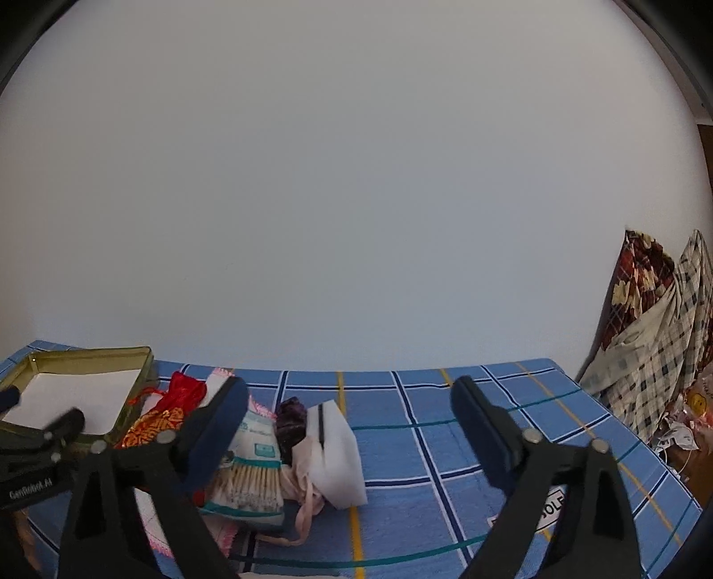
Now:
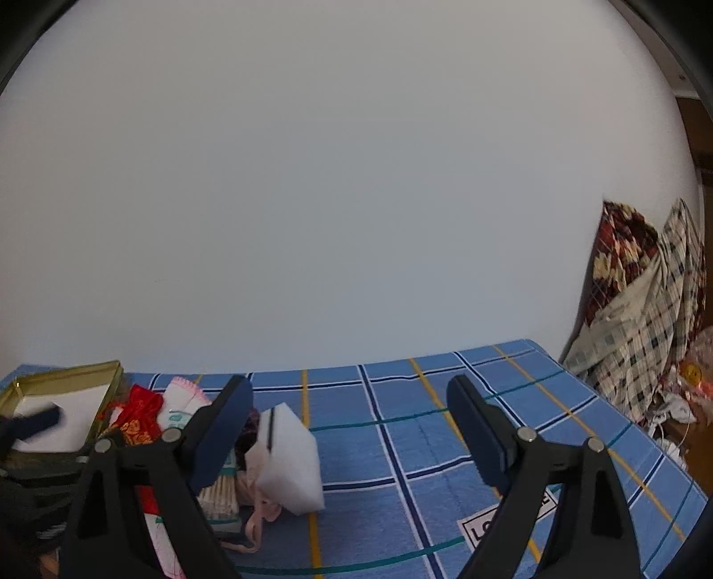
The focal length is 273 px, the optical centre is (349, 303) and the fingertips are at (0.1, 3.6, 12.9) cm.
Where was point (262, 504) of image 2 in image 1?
[312, 497]
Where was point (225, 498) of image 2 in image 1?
[270, 491]
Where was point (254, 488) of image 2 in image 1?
[306, 481]
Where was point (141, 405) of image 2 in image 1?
[184, 394]
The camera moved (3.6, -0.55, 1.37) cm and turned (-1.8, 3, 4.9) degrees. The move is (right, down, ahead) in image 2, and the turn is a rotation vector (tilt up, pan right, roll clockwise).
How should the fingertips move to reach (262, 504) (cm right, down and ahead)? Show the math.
Same point in image 1: (312, 497)
Lens distortion: too large to triangulate
Depth: about 13.7 cm
Right of the camera: about -5.7 cm
Down from the camera: about 13.3 cm
Offset = (right, down, depth) - fingertips = (-5.7, 13.3, 13.7) - (0.1, 3.6, 12.9) = (-5.8, 9.7, 0.8) cm
Is that point where the fingertips would close? no
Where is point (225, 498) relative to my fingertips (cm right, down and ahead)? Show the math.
Same point in image 1: (270, 491)
Lens distortion: too large to triangulate
Depth: about 14.0 cm
Right of the camera: about -8.7 cm
Down from the camera: about 13.7 cm
Offset = (right, down, depth) - fingertips = (-8.7, 13.7, 14.0) - (0.1, 3.6, 12.9) = (-8.8, 10.1, 1.1) cm
Is that point where the fingertips would close? no
